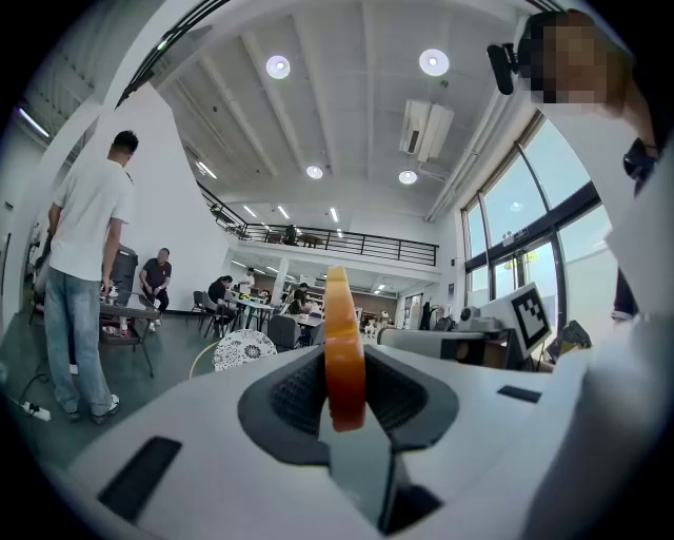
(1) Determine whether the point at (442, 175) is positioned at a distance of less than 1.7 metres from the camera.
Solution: no
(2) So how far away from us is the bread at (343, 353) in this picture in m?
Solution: 0.08 metres
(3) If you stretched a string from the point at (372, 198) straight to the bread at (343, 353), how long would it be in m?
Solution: 6.19 metres
